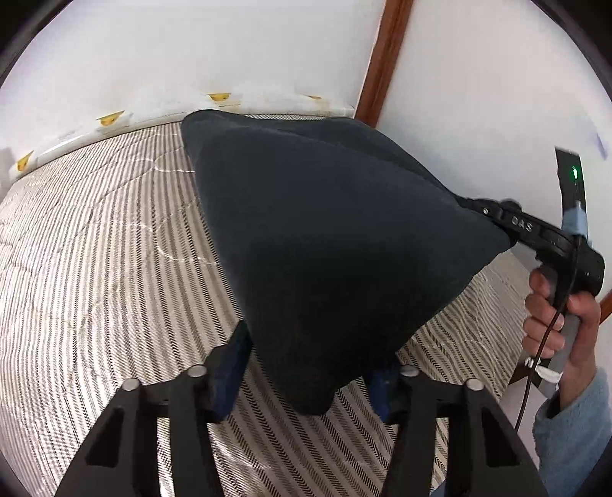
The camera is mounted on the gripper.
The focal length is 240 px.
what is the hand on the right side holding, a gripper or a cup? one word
gripper
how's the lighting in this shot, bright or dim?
bright enough, evenly lit
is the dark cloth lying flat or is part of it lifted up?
partly lifted up
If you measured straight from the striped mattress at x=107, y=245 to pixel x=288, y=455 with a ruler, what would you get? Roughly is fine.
That's roughly 209 mm.
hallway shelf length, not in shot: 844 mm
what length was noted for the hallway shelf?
The hallway shelf is noted as 844 mm long.
